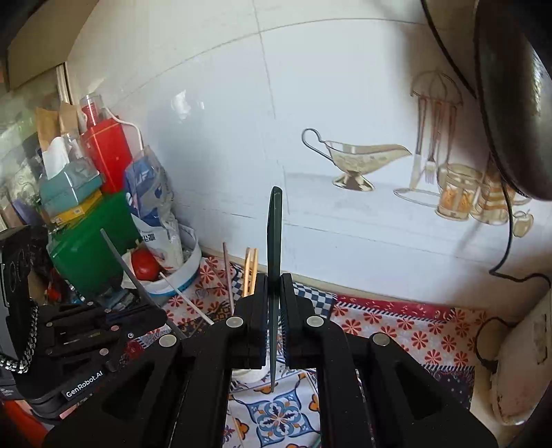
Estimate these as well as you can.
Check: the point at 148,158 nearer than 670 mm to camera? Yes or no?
yes

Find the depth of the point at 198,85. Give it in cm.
approximately 25.7 cm

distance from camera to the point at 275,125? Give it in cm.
approximately 25.5 cm

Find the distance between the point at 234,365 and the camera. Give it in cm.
approximately 6.7 cm

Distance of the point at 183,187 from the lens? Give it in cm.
approximately 43.1 cm

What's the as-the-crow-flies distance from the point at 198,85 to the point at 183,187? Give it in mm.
approximately 230 mm

